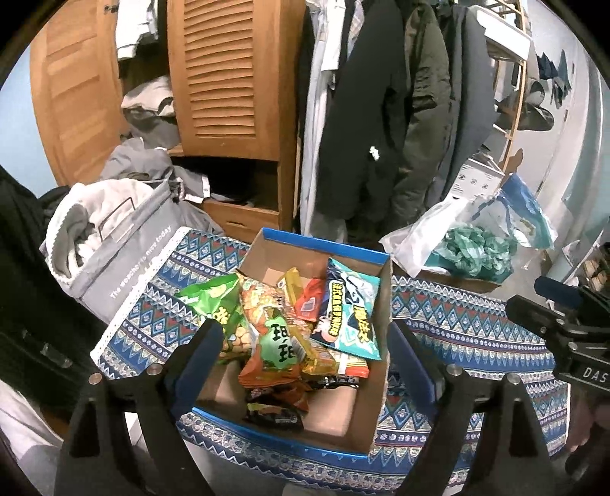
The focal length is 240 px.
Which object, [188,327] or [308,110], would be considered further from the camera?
[308,110]

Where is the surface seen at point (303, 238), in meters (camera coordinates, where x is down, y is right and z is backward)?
(-0.031, -0.001, -0.391)

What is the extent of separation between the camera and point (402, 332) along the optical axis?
0.097 meters

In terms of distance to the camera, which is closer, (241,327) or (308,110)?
(241,327)

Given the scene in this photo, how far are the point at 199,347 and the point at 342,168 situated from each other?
565mm

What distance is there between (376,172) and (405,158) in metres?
0.096

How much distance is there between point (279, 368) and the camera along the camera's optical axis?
223mm

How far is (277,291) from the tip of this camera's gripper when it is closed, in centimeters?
16.8

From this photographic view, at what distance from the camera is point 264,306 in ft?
0.856

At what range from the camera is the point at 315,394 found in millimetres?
320

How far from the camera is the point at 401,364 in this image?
9.1 cm

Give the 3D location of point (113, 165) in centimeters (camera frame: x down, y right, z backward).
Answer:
(-31.1, -64.2, -54.9)

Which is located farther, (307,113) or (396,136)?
(307,113)

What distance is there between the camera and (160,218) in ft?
1.577

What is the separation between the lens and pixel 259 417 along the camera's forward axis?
27.2 cm

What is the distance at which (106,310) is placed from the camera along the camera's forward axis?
359mm

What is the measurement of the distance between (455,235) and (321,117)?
0.471 meters

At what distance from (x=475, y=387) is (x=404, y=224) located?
596 mm

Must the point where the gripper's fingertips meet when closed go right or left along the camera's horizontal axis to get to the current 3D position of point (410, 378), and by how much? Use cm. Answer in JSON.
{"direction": "right", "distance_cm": 4.5}

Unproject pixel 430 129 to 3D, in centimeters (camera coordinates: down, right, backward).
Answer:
(-28.8, 28.7, -41.4)

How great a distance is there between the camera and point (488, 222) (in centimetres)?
53.2

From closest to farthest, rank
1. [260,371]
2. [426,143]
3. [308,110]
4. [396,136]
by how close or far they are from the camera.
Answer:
[260,371], [426,143], [396,136], [308,110]

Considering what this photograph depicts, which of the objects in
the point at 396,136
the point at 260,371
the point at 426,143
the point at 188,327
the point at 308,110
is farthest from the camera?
the point at 308,110

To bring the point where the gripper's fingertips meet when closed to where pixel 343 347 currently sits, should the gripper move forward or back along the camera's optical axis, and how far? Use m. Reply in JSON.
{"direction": "forward", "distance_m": 0.145}

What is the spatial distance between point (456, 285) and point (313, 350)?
0.543 metres

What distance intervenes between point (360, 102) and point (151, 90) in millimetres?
850

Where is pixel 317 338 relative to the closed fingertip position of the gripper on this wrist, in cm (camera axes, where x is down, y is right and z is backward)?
(6.5, 1.7, -14.2)
